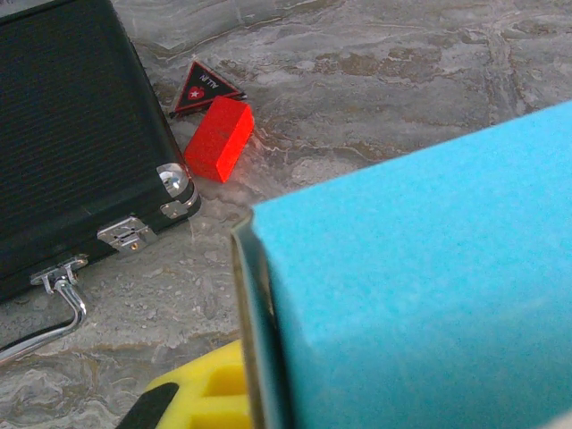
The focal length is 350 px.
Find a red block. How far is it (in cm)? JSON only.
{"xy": [217, 143], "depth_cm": 26.3}
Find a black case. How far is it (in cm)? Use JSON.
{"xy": [86, 138], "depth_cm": 22.6}
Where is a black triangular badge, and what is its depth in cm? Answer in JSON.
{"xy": [206, 85], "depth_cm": 31.3}
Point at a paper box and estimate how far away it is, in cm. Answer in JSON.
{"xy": [404, 283], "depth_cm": 5.9}
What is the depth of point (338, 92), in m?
0.317
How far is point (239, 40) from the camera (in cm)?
34.5
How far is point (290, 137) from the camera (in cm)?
30.0
